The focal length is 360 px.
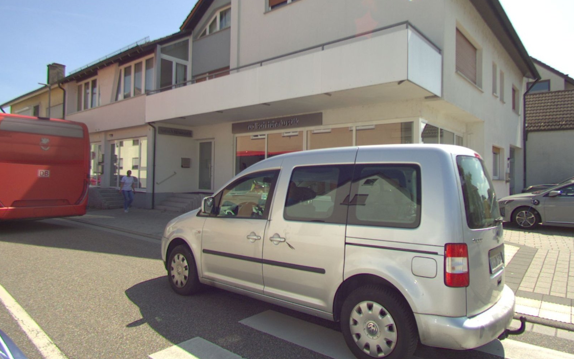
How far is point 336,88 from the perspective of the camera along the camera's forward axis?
8.60 m

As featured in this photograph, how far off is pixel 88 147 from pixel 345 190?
29.1ft

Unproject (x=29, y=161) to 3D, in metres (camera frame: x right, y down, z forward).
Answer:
(-6.47, -0.45, 9.01)

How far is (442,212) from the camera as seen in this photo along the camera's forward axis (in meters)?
3.84

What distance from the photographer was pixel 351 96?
30.7 ft

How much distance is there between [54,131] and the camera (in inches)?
373

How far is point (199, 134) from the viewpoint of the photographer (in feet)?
52.2

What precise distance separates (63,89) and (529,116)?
89.2 ft

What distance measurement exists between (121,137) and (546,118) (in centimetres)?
2169

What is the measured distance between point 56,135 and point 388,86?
28.5ft

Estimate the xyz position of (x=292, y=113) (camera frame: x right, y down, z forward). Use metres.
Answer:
(0.21, -2.18, 12.07)

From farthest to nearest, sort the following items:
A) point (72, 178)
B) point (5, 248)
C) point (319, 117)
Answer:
point (319, 117) → point (72, 178) → point (5, 248)

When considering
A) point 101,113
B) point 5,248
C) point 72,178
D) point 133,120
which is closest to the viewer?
point 5,248

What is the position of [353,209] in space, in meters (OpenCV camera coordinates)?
(0.77, 0.33, 4.17)

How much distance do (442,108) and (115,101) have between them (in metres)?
15.0

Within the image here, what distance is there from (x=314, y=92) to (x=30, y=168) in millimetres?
7400

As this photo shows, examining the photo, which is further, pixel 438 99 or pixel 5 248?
pixel 438 99

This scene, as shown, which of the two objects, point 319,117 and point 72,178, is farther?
point 319,117

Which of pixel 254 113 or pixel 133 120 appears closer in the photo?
pixel 254 113

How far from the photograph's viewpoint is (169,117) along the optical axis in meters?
13.4

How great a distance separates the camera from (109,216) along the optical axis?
13.5 meters

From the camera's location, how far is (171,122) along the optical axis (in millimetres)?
14469

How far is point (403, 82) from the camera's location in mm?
7897
